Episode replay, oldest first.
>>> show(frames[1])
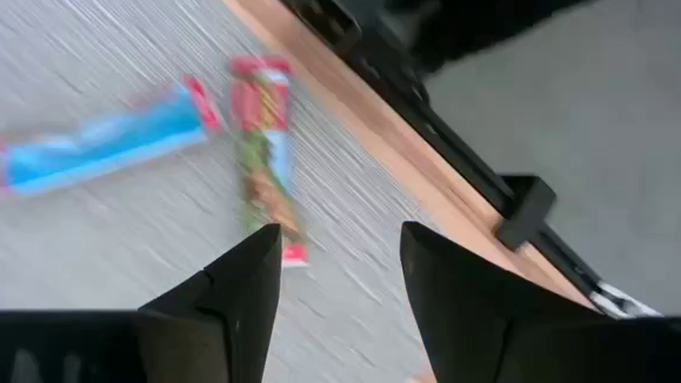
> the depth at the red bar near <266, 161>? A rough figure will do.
26 centimetres
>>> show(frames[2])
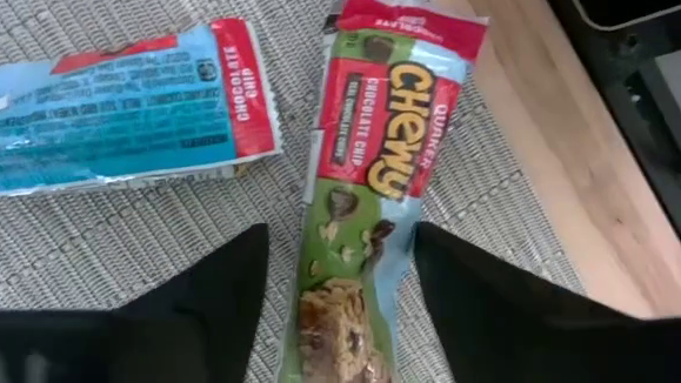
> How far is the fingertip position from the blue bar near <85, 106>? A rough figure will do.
8 centimetres
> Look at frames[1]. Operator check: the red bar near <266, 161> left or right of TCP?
Left
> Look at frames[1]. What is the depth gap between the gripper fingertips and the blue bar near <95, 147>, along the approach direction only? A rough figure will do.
15 centimetres
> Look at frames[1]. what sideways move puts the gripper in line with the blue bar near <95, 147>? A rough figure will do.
Left by 15 centimetres
